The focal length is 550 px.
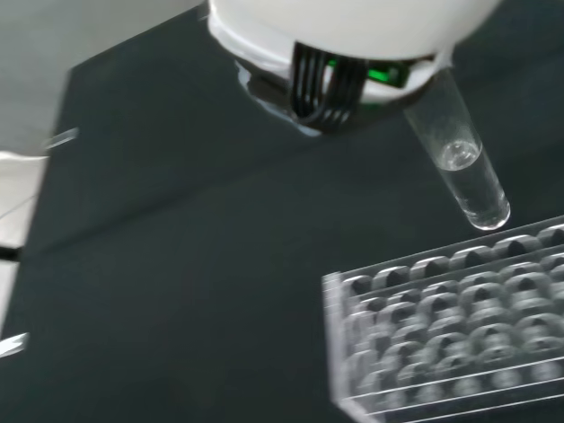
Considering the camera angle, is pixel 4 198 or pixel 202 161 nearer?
pixel 202 161

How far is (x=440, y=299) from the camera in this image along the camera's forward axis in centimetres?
37.7

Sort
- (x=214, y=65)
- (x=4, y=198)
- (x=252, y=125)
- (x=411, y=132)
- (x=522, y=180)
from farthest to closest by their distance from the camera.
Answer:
1. (x=4, y=198)
2. (x=214, y=65)
3. (x=252, y=125)
4. (x=411, y=132)
5. (x=522, y=180)

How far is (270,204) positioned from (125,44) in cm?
41.8

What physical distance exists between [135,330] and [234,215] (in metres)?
0.135

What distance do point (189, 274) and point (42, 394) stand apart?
6.58 inches

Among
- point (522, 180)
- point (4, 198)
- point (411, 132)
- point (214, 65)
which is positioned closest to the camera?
point (522, 180)

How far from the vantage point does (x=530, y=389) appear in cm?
33.1

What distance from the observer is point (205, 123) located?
610 mm

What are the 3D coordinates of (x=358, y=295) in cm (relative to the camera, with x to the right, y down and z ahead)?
(5.2, 5.8, 37.4)

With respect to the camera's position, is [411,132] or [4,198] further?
[4,198]

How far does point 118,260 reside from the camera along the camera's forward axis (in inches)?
21.58

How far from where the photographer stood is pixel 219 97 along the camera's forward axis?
62.5 cm

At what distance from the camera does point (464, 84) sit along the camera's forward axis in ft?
1.586

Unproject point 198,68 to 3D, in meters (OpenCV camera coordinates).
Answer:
(-0.101, -0.175, 0.672)

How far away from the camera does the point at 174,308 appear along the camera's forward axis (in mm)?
485

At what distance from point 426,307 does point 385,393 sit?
0.211 feet

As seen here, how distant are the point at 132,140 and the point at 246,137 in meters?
0.161

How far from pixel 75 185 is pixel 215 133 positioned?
18.6 centimetres

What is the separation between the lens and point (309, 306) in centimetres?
43.0

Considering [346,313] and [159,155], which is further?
[159,155]

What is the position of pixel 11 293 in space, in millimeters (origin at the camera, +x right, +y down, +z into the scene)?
(-288, 87, 592)

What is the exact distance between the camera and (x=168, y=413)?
432 mm
